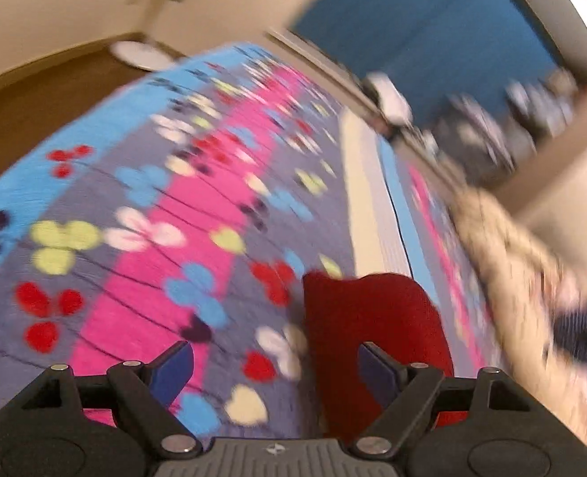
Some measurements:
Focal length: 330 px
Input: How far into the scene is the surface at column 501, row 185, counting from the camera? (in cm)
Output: ~213.6cm
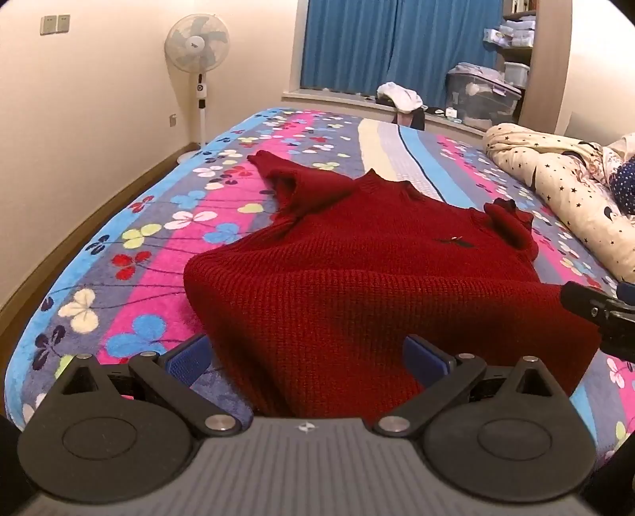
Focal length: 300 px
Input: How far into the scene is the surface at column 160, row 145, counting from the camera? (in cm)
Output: ~183.8cm
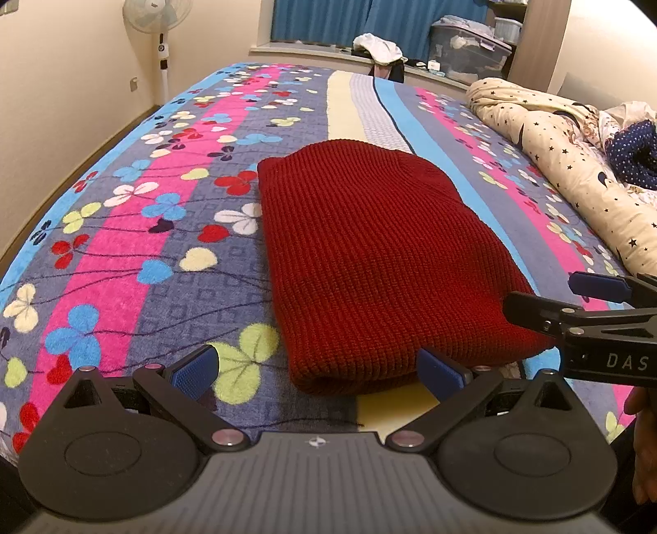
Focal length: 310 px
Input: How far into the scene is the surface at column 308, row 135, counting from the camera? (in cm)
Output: ~59.9cm
